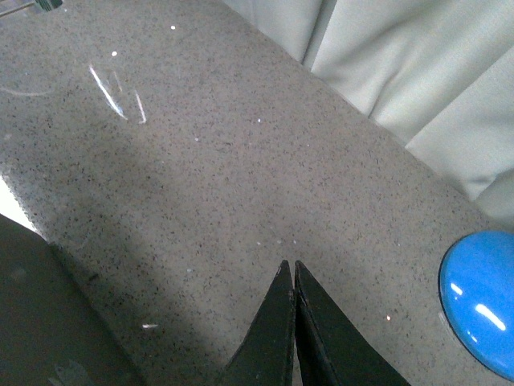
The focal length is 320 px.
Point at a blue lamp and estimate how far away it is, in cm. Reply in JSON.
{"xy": [477, 267], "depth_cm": 29.8}
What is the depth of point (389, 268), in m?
0.309
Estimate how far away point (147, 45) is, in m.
0.418
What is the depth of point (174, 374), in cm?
25.3
